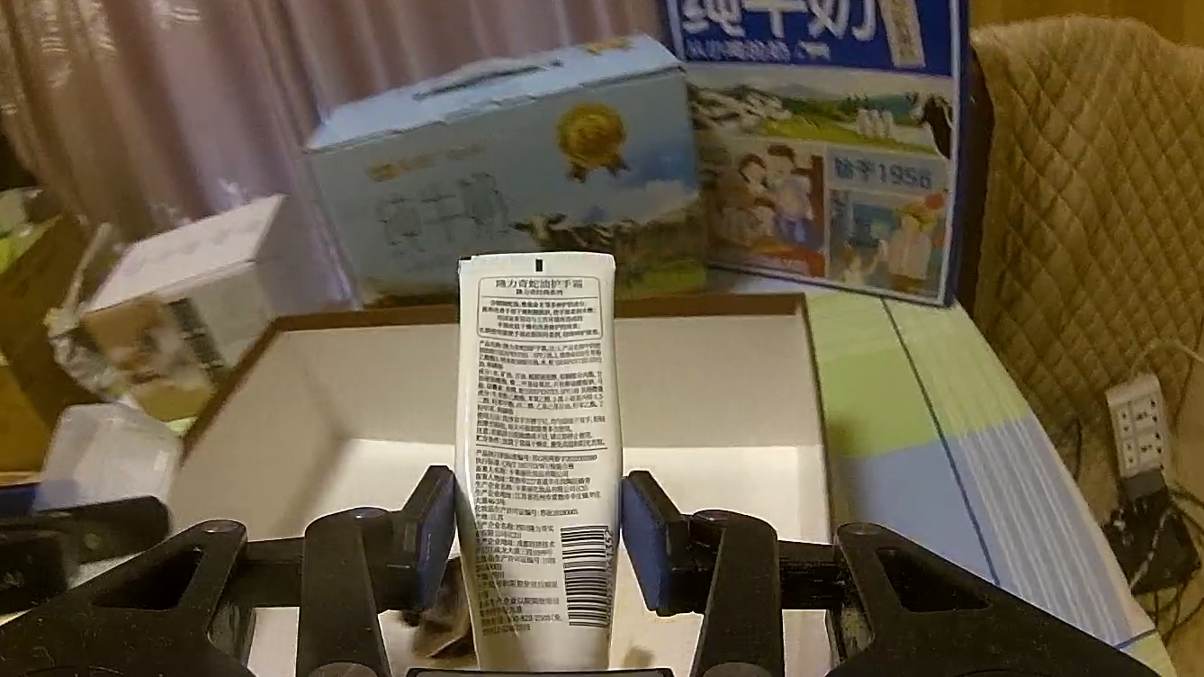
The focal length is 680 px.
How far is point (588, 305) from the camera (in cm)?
13.6
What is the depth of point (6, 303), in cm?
91.9
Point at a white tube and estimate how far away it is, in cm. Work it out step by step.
Pixel: (538, 410)
Edge pixels: (456, 461), (621, 461)
Span in the image = 621 - 456 = 165 px
Real span ≈ 3.2 cm
Depth = focal length * real span / span in the image = 680 * 3.2 / 165 = 13.2 cm
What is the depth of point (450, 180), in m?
0.462
